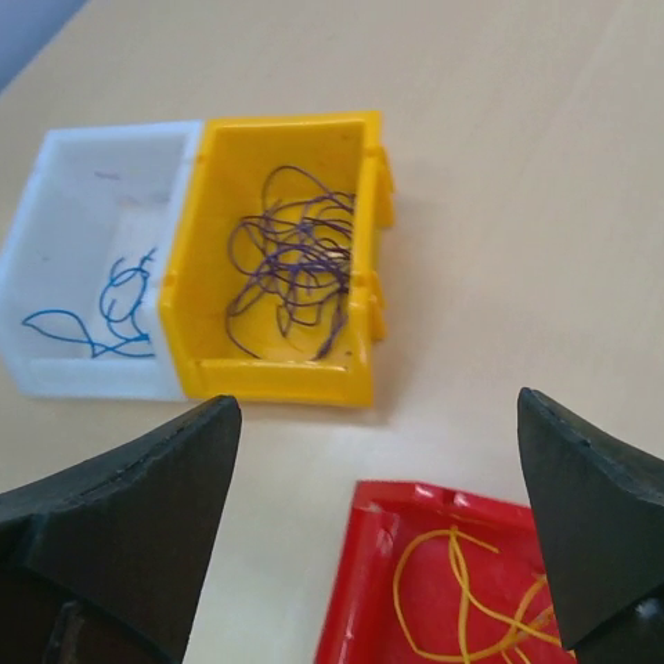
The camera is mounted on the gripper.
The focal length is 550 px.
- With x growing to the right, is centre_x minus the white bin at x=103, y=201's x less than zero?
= no
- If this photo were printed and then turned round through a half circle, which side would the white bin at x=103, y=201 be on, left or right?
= right
